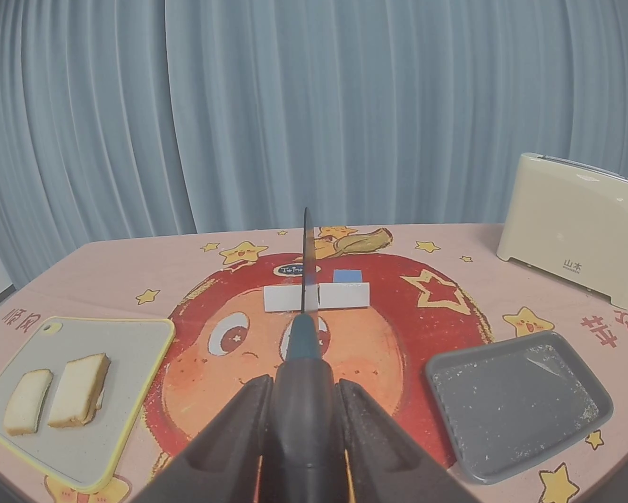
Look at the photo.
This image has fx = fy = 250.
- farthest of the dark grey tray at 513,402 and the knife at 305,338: The dark grey tray.
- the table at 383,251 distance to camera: 14.9 inches.
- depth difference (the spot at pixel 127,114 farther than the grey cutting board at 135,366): 24.0 inches.
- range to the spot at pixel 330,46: 26.3 inches.
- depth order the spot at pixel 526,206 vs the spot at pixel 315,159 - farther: The spot at pixel 315,159.
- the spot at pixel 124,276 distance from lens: 14.0 inches.
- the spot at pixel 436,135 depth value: 30.7 inches.
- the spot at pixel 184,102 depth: 30.5 inches.
